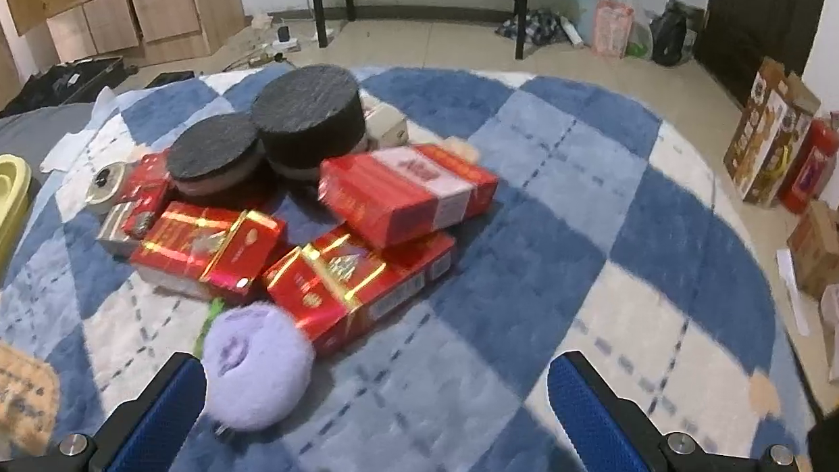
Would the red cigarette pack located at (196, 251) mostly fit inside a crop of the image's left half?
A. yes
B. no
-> A
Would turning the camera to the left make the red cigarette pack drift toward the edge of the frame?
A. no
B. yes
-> A
